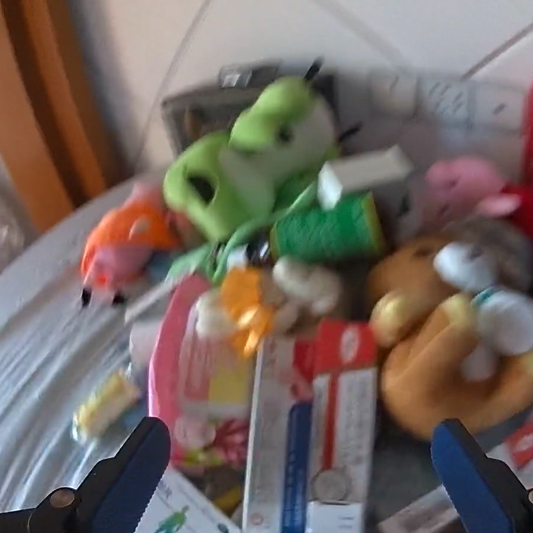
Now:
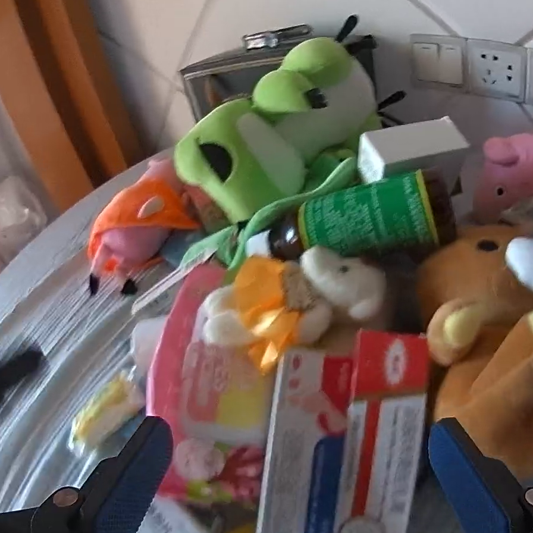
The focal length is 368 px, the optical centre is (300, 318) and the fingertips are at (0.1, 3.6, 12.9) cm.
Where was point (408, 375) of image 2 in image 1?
[360, 353]
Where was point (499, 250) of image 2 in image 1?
[434, 254]
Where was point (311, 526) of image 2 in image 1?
[289, 475]
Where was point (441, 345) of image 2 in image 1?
[383, 327]
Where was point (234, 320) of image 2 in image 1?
[222, 316]
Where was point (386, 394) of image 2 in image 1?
[344, 368]
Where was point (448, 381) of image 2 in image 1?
[391, 356]
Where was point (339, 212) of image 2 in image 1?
[305, 229]
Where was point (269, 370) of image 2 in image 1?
[251, 354]
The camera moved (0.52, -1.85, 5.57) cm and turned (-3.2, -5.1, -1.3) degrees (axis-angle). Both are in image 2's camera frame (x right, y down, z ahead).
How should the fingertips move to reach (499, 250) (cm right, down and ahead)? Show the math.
Same point in image 1: (434, 254)
Lens distortion: too large to triangulate
Estimated depth ≈ 19.3 cm
Right of the camera ≈ 11.8 cm
Down from the camera ≈ -4.0 cm
Offset = (right, down, depth) - fingertips = (11.8, -4.0, 19.3) - (0.1, 3.6, 12.9) = (11.7, -7.6, 6.4) cm
Would the fingertips close on that exact spot? no
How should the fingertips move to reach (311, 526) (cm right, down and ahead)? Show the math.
Same point in image 1: (289, 475)
Lens distortion: too large to triangulate
Estimated depth ≈ 16.5 cm
Right of the camera ≈ 0.5 cm
Down from the camera ≈ 10.5 cm
Offset = (right, down, depth) - fingertips = (0.5, 10.5, 16.5) - (0.1, 3.6, 12.9) = (0.4, 6.9, 3.6) cm
Would the fingertips close on that exact spot? no
